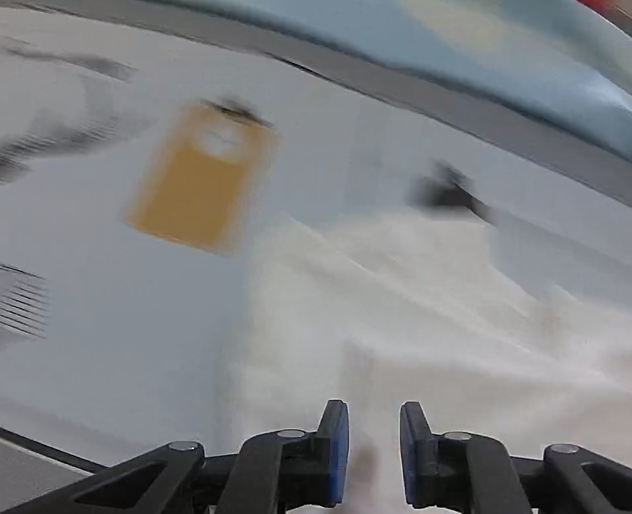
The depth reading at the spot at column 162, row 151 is 30 cm.
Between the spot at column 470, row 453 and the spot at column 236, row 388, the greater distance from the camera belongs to the spot at column 236, row 388.
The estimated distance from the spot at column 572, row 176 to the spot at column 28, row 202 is 44 cm.
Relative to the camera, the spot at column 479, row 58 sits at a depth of 45 cm.
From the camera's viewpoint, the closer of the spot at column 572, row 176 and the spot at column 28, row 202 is the spot at column 28, row 202.
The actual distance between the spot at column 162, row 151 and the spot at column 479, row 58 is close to 33 cm.
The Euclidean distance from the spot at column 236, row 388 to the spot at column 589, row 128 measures 45 cm.
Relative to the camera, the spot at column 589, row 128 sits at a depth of 46 cm.
